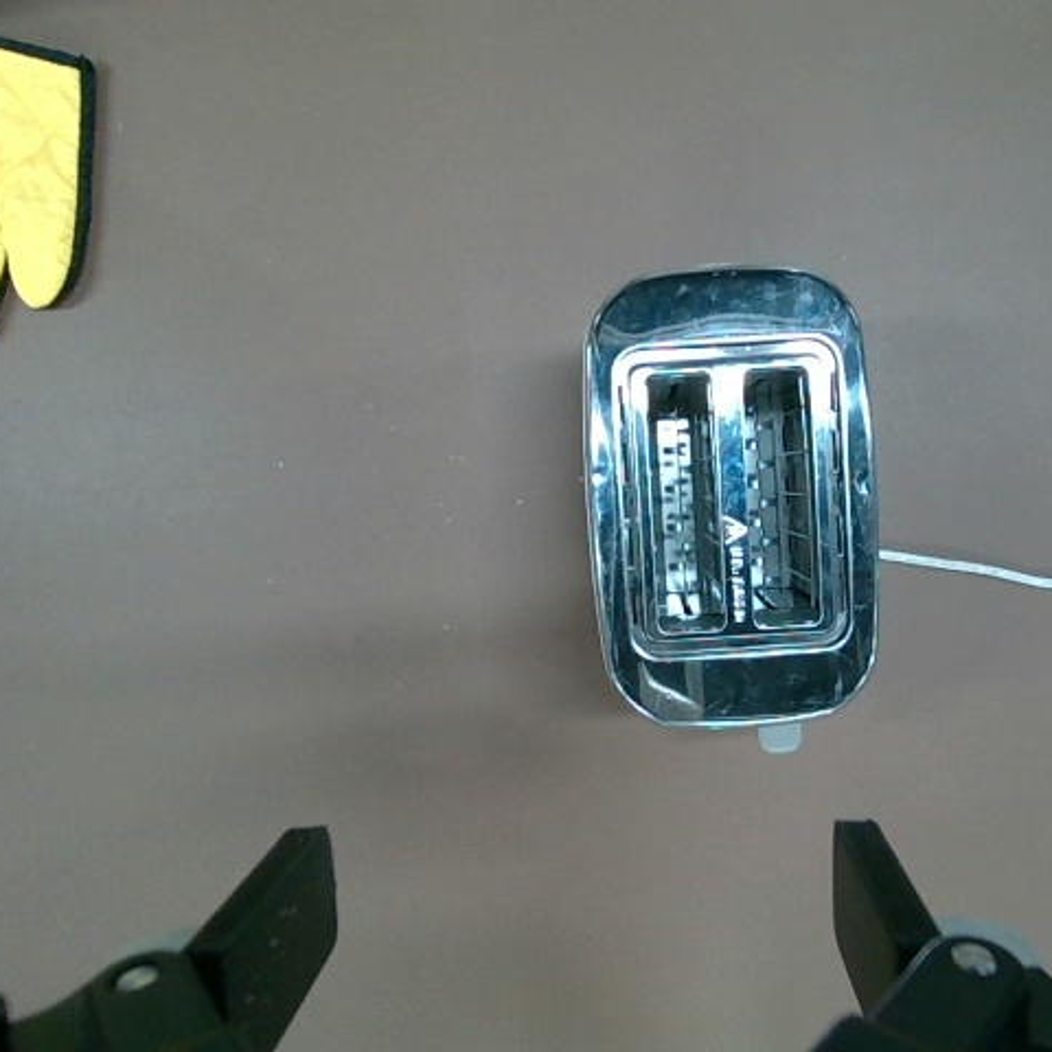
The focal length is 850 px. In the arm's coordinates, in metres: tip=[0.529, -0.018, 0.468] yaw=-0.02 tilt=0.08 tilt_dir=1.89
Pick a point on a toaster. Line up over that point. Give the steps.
Toaster: at (726, 518)
Going straight down, the gripper lands at: (630, 617)
Gap right in the image ≈ 0.052 m
Gap up in the image ≈ 0.052 m
Image right, in the arm's axes = (cos(yaw), sin(yaw)) = (cos(-0.02), sin(-0.02)) = (1.000, -0.020)
Image up, in the arm's axes = (-sin(yaw), cos(yaw)) = (0.020, 1.000)
Move = gap right × image right + gap up × image up = 0.052 × (1.000, -0.020) + 0.052 × (0.020, 1.000) = (0.053, 0.051) m
New position = tip + move = (0.529, -0.018) + (0.053, 0.051) = (0.582, 0.033) m
Length of the move = √(0.053² + 0.051²) = 0.074 m
Lined up already (within 0.02 m)? 0.074 ≥ 0.02, so no
